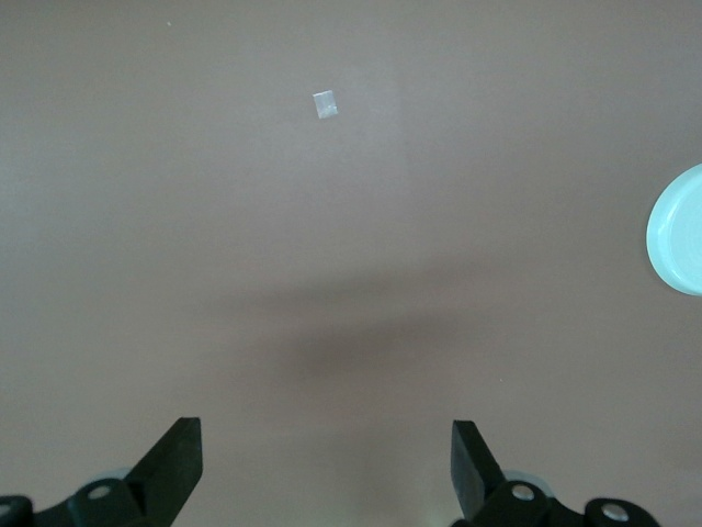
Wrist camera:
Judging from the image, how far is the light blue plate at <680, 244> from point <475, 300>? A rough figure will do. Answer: 27 cm
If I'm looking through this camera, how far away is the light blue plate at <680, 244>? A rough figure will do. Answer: 55 cm
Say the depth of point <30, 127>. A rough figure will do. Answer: 54 cm
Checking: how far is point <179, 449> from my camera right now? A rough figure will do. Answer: 13 cm
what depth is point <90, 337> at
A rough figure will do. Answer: 59 cm
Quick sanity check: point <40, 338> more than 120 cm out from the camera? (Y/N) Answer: N
